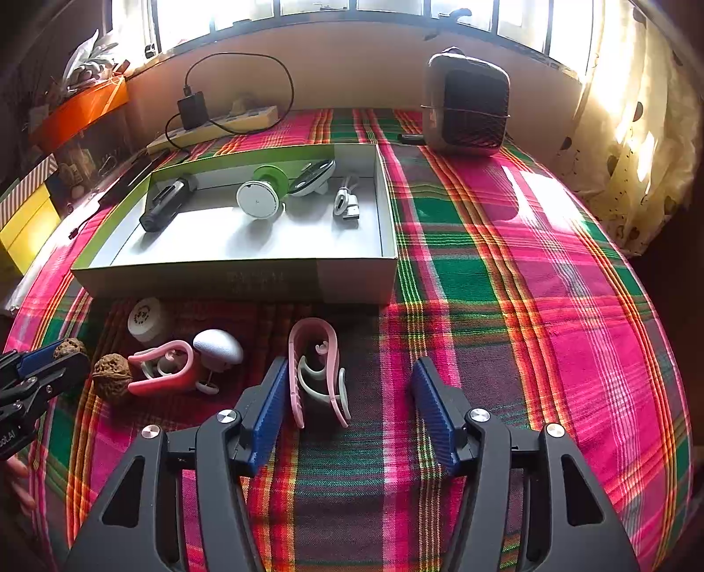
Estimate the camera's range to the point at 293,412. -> About 10.4 centimeters
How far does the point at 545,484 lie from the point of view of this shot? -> About 4.4 centimeters
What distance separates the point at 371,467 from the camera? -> About 9.7 centimeters
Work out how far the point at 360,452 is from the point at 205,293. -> About 11.8 centimeters
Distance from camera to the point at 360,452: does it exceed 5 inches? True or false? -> False
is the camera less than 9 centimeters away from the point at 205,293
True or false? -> False
